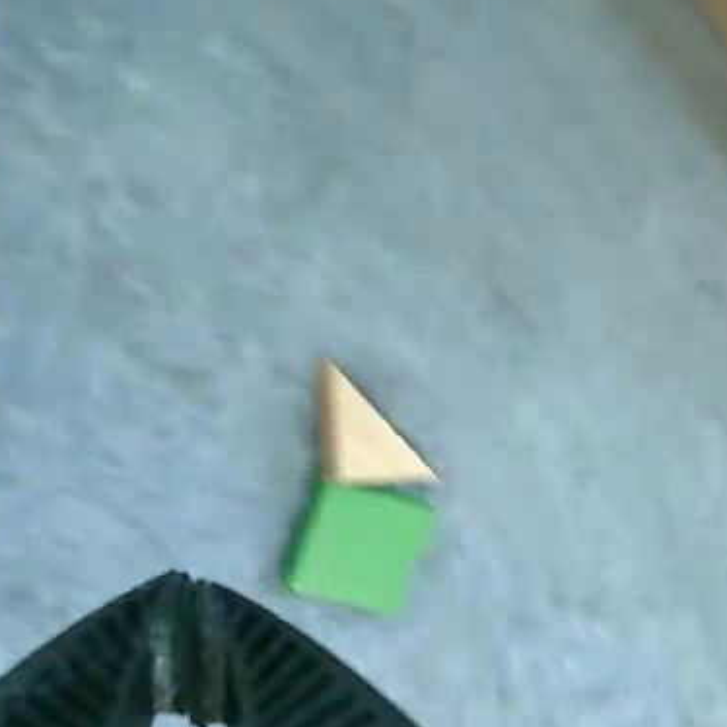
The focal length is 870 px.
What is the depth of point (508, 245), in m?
0.25
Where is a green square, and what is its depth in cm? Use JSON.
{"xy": [362, 541], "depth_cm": 25.4}
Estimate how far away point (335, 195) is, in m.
0.24
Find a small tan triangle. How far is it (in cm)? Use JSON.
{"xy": [368, 446], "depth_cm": 24.8}
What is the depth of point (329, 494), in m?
0.25
